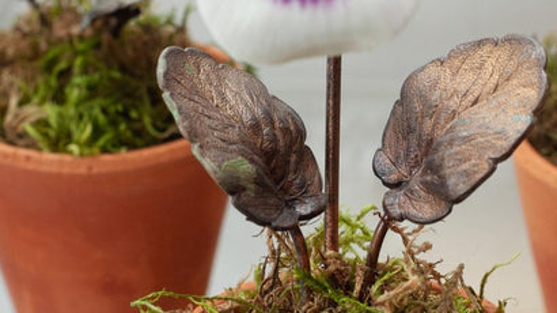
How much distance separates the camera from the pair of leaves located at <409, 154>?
Maybe 36.2 cm.
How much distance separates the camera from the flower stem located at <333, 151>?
Maybe 36.0 cm.
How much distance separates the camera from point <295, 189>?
Maybe 36.6 cm.
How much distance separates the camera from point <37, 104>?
Maybe 48.9 cm.
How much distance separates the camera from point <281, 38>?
Maybe 31.6 cm.
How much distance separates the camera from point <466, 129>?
Maybe 35.0 cm.
